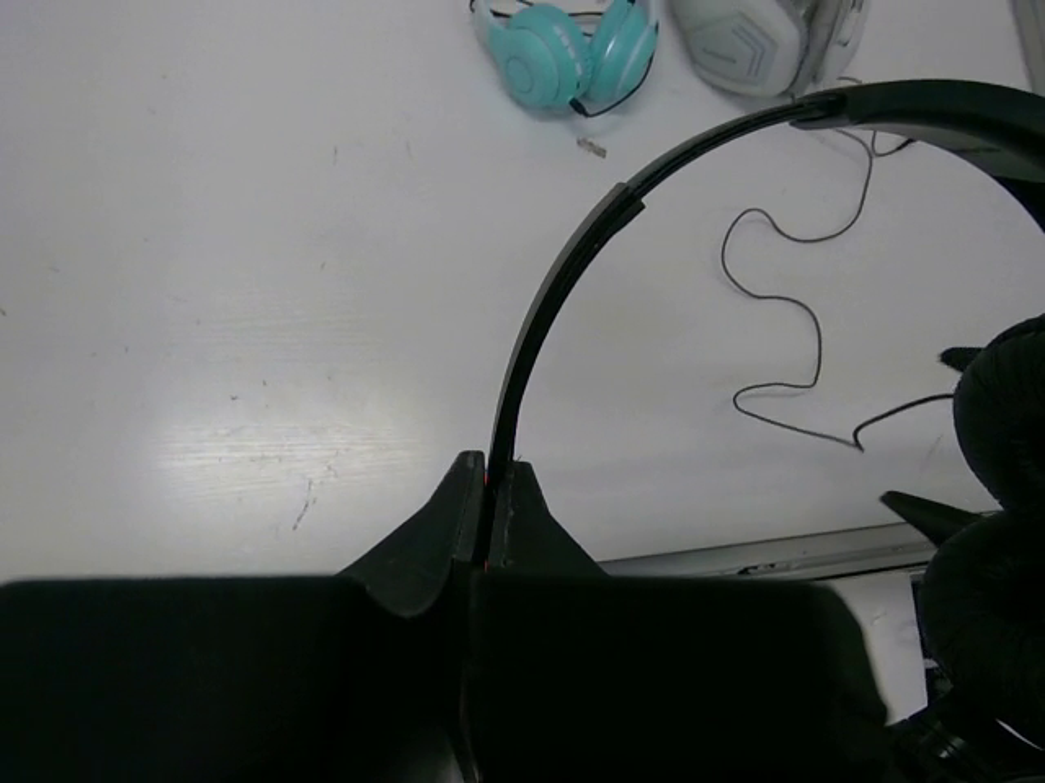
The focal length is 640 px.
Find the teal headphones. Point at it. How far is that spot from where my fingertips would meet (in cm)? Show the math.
Where the fingertips would meet: pixel (496, 469), depth ≈ 14.9 cm
Teal headphones: pixel (549, 64), depth ≈ 54.4 cm
Forward = object depth − fingertip depth = 54.4 − 14.9 = 39.5 cm
Right of the fingertips ≈ 2.9 cm
Down from the fingertips ≈ -30.1 cm
Total distance = √(forward² + right² + down²) = √(39.5² + 2.9² + (-30.1)²) = 49.7 cm
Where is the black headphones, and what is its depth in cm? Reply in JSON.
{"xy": [991, 126], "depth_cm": 11.7}
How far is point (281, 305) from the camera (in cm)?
52.9
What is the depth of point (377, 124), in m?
0.57
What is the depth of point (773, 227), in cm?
63.8
